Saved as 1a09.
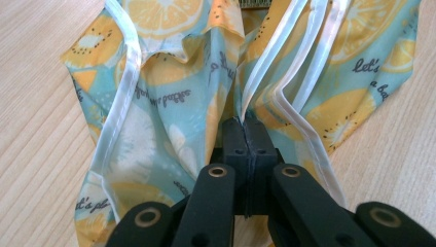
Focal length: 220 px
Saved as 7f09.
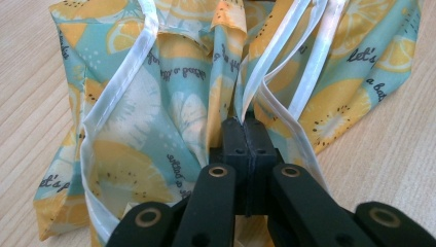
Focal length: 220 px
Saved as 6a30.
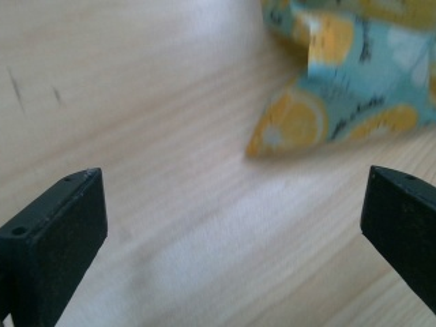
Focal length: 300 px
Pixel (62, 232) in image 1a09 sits 12.2 centimetres from the camera.
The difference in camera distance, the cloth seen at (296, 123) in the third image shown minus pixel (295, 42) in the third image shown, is -3.3 centimetres.
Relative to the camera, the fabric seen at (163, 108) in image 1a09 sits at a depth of 10.0 centimetres.
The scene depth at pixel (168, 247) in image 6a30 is 14.2 centimetres.
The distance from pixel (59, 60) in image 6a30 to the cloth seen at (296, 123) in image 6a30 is 15.5 centimetres.
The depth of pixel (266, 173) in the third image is 16.4 centimetres.
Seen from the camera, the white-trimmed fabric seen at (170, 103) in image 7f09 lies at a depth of 9.6 centimetres.
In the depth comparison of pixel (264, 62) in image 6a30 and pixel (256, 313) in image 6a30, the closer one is pixel (256, 313) in image 6a30.
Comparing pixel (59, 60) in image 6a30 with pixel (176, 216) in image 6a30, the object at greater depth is pixel (59, 60) in image 6a30.
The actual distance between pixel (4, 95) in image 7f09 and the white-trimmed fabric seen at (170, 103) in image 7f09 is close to 12.1 centimetres.
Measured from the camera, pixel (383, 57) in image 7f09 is 12.0 centimetres away.
